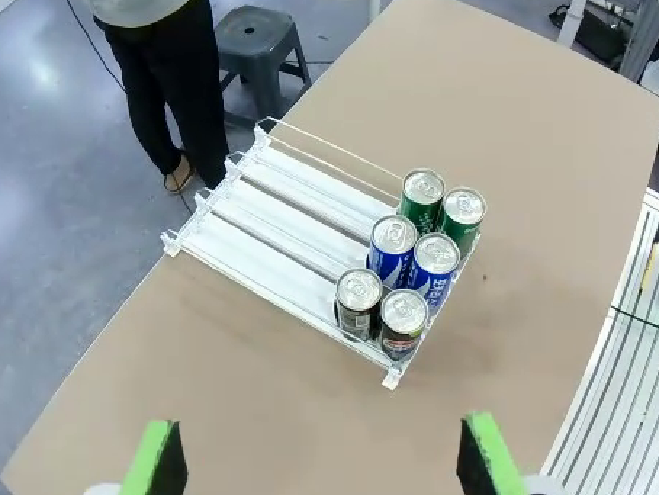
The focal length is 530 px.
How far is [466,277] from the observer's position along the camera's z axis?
0.708 metres

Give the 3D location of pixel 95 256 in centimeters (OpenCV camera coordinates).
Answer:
(-84.6, 2.7, 176.1)

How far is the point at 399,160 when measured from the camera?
0.804m

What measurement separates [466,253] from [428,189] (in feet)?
0.374

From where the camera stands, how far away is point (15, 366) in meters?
1.561

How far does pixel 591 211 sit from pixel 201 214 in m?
0.605

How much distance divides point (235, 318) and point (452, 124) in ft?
1.542

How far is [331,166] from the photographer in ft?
2.620

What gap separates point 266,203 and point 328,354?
24.5 cm

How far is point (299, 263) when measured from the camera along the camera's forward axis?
0.719 m

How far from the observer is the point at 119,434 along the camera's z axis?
61.4cm

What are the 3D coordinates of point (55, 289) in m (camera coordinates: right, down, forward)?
(-0.984, 0.146, 1.701)

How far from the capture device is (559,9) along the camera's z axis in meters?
2.306

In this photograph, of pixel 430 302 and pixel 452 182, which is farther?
pixel 452 182

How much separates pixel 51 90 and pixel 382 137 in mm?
2039

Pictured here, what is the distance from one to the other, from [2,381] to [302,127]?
4.766 feet

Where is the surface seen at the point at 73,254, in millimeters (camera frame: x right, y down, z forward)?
(-941, 22, 1767)

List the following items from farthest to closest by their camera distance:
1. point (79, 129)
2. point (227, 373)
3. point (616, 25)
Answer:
point (616, 25), point (79, 129), point (227, 373)

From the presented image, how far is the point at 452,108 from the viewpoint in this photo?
2.805 ft

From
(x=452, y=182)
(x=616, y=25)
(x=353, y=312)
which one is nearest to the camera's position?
(x=353, y=312)

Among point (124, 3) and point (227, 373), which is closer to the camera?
point (227, 373)

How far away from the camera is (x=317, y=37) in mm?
2230

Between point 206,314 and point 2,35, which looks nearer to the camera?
point 206,314
